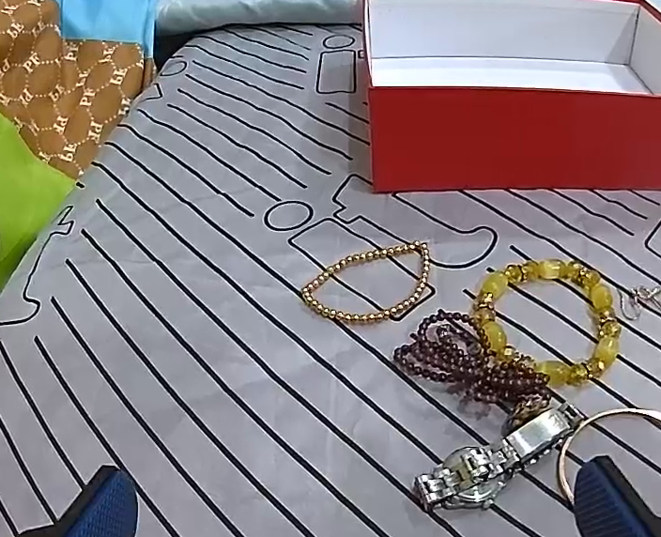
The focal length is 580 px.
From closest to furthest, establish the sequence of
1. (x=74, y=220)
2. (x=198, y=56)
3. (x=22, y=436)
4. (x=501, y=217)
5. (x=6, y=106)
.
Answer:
(x=22, y=436)
(x=501, y=217)
(x=74, y=220)
(x=6, y=106)
(x=198, y=56)

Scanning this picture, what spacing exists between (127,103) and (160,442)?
348 mm

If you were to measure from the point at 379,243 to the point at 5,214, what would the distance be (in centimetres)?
23.5

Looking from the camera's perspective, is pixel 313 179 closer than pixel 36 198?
Yes

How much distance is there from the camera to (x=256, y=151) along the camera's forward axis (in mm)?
360

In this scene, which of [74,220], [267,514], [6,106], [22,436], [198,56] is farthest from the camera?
[198,56]

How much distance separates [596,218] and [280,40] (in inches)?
12.55

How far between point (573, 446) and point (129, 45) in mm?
477

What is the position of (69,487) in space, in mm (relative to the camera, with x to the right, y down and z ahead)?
(-108, 89, 209)

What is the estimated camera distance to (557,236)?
0.29 metres

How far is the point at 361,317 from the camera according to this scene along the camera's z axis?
0.844 feet

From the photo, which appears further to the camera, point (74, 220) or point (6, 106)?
point (6, 106)

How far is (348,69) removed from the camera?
43.5 centimetres

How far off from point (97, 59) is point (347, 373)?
401 millimetres

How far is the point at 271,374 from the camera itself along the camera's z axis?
24.4cm

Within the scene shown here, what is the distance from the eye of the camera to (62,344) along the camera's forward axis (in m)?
0.26

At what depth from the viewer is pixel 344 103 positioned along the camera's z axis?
39.7 centimetres

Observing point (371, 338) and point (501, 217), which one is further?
point (501, 217)

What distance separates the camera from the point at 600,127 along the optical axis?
0.912 feet

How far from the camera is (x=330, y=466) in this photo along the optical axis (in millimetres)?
212

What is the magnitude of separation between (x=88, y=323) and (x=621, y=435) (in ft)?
0.82

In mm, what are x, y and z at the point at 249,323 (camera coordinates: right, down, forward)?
(-37, 25, 263)

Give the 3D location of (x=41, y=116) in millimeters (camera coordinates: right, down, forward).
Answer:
(-250, -134, 445)
